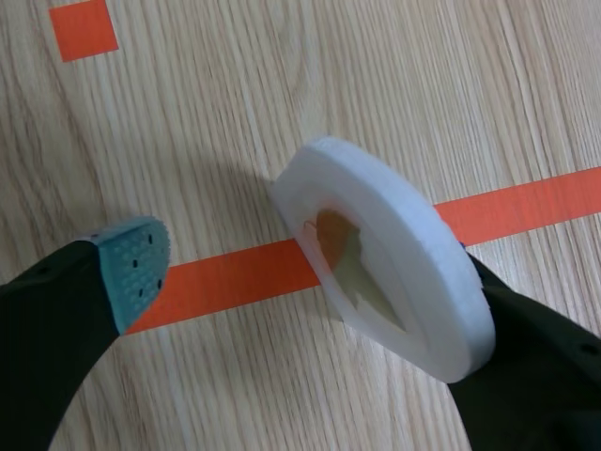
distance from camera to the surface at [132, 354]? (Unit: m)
0.136 m
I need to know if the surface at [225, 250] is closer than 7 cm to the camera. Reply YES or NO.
NO
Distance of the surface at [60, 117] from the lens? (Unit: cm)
13.5 cm
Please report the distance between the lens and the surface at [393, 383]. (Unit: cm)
15.3 cm
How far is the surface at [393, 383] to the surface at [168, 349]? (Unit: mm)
92 mm
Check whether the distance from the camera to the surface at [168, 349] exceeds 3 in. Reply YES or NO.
YES
